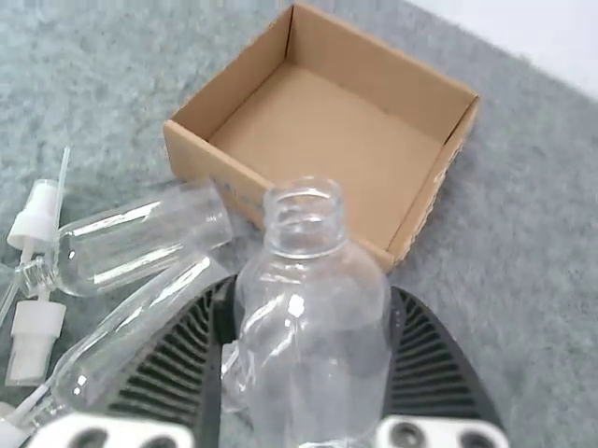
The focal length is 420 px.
Question: Not the pixel distance, the real one: how far is pixel (467, 219) from pixel (485, 318)? Tell me briefly.
Answer: They're about 7.5 cm apart.

Question: Not the pixel distance, the real one: how far is pixel (177, 105) from pixel (18, 81)? Tell me briefly.
Answer: They're about 12.4 cm apart.

Question: Not the pixel distance, the real one: how far is pixel (528, 226) from pixel (353, 98)? Tell me briefly.
Answer: They're about 18.3 cm apart.

Question: What's the camera depth reading for pixel (528, 226)? Tell me briefly.
Answer: Estimated at 31.8 cm.

Question: Could you estimate how far pixel (467, 219) is from the camera? Tell me briefly.
Answer: Roughly 31.4 cm from the viewpoint.

Question: What's the camera depth reading for pixel (177, 105)? Tell me briefly.
Answer: The depth is 33.6 cm.

Question: What's the depth of pixel (485, 318) in this frame? Tell me briefly.
Answer: 27.8 cm or so.

